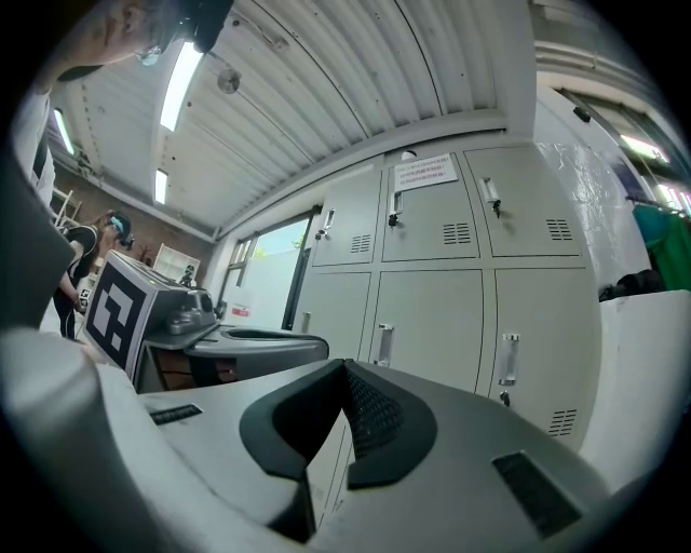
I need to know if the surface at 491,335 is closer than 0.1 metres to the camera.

no

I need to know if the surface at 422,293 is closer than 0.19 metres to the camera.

no

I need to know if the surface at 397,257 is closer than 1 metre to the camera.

yes

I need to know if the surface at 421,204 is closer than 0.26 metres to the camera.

no

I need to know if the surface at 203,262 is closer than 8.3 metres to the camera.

yes

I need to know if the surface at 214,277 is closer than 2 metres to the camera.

no

